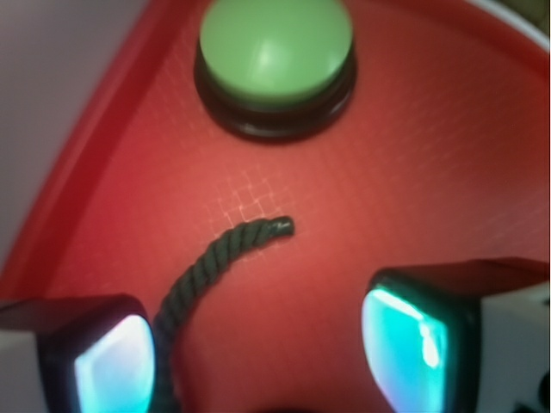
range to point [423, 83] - 16 cm
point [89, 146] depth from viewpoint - 14 cm
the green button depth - 13 cm
